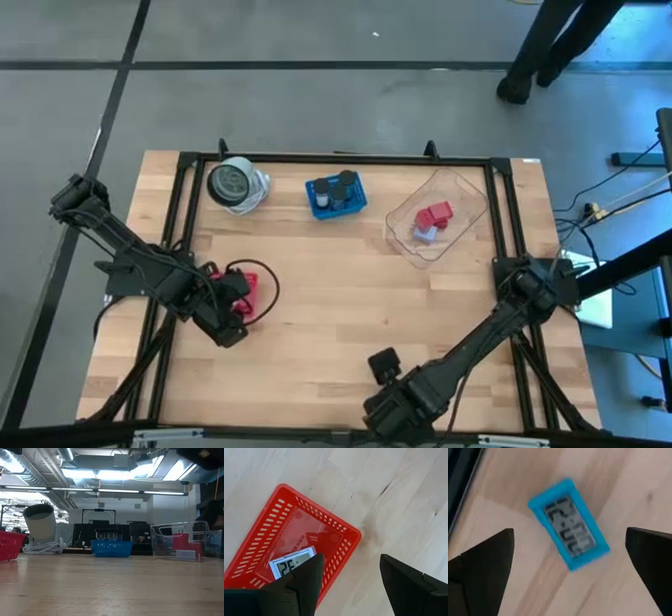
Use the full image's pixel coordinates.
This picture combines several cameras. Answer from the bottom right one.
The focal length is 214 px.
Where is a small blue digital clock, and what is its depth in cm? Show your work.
Position in the image: (570, 523)
Opposite edges: (547, 488), (591, 561)
Apparent size = √((591 − 547)² + (561 − 488)²) = 85 px
Physical size ≈ 6.3 cm
Distance = focal length × physical size / apparent size = 214 × 6.3 / 85 = 15.9 cm
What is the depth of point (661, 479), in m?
0.16
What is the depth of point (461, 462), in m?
0.15
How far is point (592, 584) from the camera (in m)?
0.18
